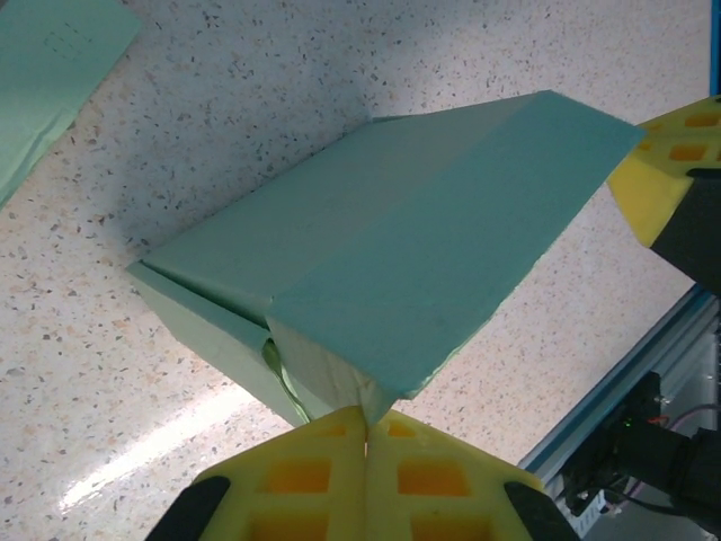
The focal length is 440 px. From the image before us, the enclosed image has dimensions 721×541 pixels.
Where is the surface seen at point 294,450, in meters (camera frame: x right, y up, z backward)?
(-0.011, -0.029, -0.071)

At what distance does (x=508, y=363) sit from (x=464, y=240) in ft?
0.93

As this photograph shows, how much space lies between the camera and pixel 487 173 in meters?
0.13

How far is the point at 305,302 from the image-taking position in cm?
10.3

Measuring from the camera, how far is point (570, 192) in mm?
127

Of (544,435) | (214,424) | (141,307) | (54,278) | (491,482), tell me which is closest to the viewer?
(491,482)

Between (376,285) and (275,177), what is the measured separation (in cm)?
13.9

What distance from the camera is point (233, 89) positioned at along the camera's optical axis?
0.21 meters

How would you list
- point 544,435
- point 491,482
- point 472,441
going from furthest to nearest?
point 544,435 > point 472,441 > point 491,482

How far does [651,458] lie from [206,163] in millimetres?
502

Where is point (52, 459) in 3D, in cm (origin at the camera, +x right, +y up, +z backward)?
(-13.1, -8.1, -18.5)

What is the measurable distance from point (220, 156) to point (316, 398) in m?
0.14

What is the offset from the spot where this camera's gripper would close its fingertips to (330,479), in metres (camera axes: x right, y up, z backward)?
(-0.006, 0.003, 0.028)

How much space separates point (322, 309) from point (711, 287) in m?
0.15

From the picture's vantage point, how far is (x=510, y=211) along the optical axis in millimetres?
121

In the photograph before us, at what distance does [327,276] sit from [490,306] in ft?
0.13

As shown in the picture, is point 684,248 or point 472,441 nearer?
point 684,248

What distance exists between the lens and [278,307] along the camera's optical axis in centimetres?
10.4

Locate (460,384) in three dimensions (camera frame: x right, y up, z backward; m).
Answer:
(0.075, -0.087, -0.331)

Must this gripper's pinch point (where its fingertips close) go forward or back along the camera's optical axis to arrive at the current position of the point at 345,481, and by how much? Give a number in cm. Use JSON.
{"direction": "back", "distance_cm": 3.1}

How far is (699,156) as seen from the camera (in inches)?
5.76

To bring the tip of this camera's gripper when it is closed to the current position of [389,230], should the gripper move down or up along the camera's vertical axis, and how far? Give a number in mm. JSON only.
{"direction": "up", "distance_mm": 45}

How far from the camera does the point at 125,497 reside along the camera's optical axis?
204 mm

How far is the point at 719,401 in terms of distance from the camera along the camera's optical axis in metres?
0.70

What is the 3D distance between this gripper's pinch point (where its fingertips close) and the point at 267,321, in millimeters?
35

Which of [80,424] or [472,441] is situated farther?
[472,441]

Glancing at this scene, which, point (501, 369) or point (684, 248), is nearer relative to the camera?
point (684, 248)
